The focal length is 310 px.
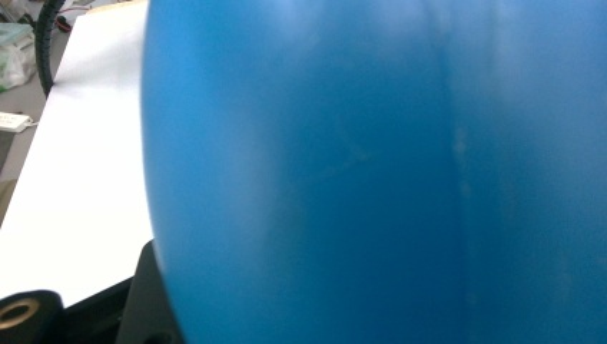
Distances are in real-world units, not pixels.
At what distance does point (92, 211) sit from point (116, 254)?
4.7 centimetres

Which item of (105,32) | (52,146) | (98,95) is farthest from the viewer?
(105,32)

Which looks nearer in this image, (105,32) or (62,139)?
(62,139)

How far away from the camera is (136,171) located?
0.244 metres

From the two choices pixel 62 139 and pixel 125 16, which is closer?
pixel 62 139

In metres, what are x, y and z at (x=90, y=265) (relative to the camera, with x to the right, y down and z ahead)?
(-0.132, 0.059, 0.192)

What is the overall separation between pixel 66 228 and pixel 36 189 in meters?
0.056

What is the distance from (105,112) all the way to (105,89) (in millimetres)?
44

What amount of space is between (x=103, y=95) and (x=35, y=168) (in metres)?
0.101

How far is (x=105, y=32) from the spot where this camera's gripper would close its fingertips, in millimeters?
467

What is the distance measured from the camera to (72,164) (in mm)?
254

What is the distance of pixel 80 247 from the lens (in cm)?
20.2

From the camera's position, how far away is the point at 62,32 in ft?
6.548

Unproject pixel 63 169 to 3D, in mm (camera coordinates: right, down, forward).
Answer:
(-194, -1, 251)

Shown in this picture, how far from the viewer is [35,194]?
0.236 metres

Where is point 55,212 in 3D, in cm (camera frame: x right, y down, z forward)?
(-17.8, 3.0, 22.2)

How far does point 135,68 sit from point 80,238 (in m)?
0.220

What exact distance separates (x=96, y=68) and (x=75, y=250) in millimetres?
250

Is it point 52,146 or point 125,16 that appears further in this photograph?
point 125,16

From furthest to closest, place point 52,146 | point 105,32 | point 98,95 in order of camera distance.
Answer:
1. point 105,32
2. point 98,95
3. point 52,146

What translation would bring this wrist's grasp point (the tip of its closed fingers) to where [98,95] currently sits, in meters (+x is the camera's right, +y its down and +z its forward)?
(-0.221, -0.086, 0.208)

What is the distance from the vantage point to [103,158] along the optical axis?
0.257m

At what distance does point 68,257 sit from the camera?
197 millimetres

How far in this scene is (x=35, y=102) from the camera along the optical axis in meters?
1.501

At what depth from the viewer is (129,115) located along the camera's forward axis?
29.2cm
